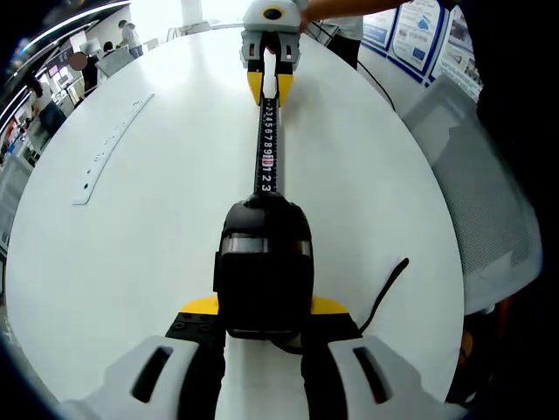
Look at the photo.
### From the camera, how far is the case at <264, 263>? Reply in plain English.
The case at <264, 263> is at a depth of 7.6 cm.

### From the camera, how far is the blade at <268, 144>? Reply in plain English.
The blade at <268, 144> is at a depth of 19.1 cm.

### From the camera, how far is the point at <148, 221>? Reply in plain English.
The point at <148, 221> is at a depth of 16.3 cm.

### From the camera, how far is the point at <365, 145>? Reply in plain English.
The point at <365, 145> is at a depth of 23.8 cm.

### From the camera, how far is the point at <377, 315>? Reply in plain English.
The point at <377, 315> is at a depth of 13.6 cm.

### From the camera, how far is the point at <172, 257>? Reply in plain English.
The point at <172, 257> is at a depth of 15.0 cm.

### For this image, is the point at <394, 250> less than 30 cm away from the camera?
Yes

